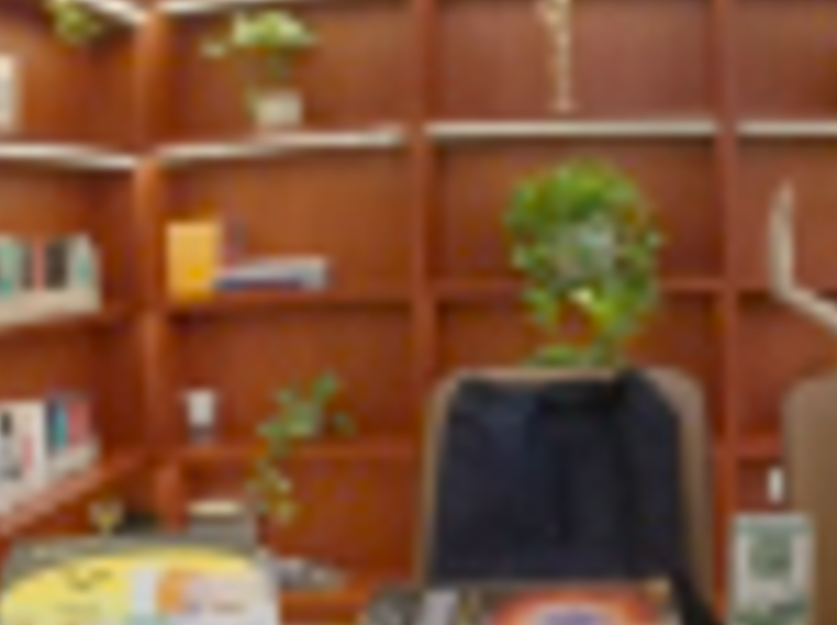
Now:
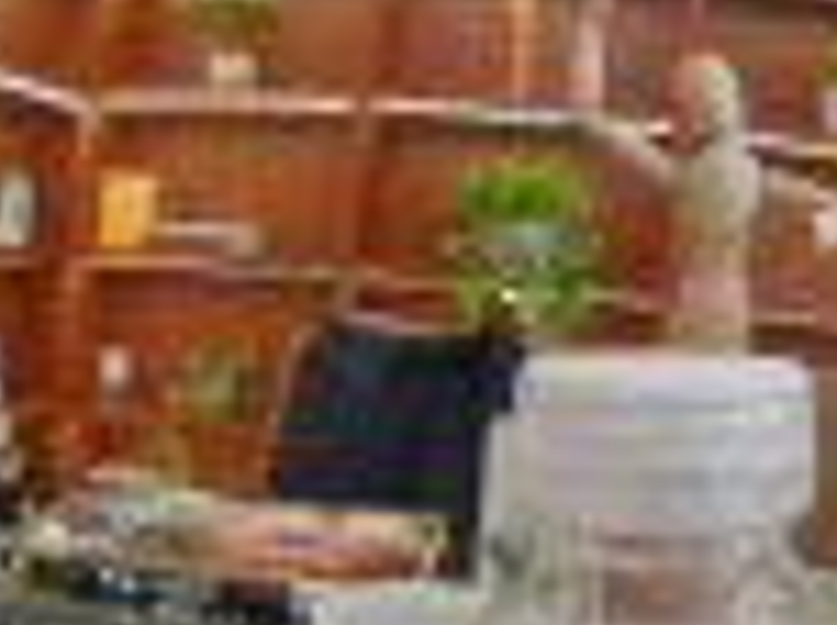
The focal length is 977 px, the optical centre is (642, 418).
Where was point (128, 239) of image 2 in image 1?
[198, 285]
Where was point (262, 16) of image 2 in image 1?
[300, 55]
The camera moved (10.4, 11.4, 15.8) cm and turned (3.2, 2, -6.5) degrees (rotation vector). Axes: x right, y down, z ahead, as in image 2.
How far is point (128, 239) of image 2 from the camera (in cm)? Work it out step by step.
Match in image 1: (198, 285)
Lens distortion: too large to triangulate
Depth by eye ≈ 234.5 cm
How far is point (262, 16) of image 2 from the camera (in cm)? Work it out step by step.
Match in image 1: (300, 55)
Lens distortion: too large to triangulate
Depth by eye ≈ 233.5 cm
